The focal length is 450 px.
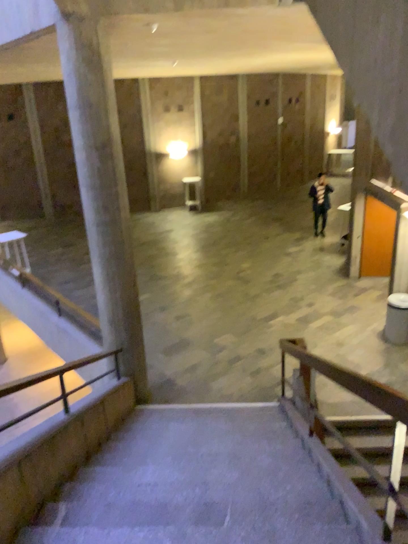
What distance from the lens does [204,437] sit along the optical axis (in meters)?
4.12

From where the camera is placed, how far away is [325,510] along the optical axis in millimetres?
2672

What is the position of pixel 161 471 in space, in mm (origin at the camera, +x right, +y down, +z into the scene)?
(-310, 1535, 3371)

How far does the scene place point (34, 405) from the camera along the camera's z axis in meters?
3.15

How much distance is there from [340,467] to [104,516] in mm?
1562

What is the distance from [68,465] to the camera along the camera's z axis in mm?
3393

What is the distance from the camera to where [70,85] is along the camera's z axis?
15.5ft

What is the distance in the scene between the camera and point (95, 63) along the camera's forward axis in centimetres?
482

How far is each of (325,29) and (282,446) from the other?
142 inches

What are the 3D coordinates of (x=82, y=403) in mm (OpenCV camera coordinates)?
(-1013, 1161, 3809)

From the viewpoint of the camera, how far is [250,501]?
285cm

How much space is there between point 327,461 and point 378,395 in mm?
1341

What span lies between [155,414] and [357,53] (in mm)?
3944

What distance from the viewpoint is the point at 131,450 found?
12.7 feet

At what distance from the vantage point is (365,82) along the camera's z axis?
9.41 feet

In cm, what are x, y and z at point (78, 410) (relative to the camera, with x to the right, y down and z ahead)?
(-101, 117, 366)

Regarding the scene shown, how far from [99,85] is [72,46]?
458 mm
